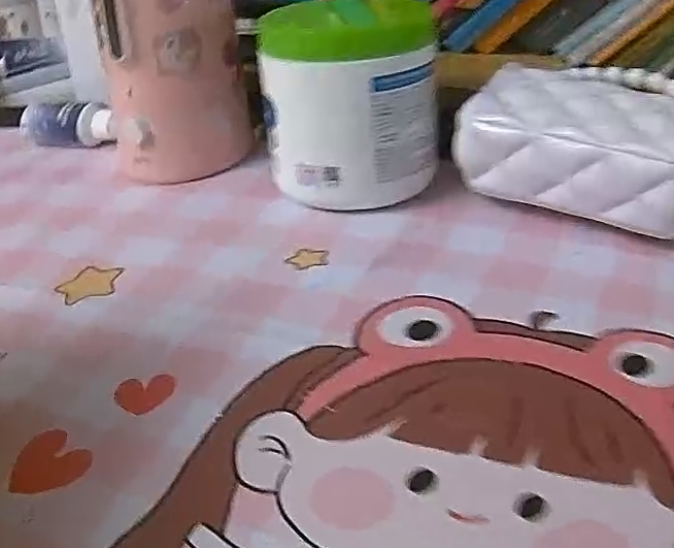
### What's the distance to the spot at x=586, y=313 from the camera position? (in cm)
It's 31.4 cm away.

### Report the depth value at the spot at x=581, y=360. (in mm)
288 mm.

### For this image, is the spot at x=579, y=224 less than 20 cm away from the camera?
nope

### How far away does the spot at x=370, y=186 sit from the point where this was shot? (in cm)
It's about 39.2 cm away.

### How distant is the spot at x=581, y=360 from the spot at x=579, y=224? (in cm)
~11.1 cm

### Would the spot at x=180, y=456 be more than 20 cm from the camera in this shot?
yep

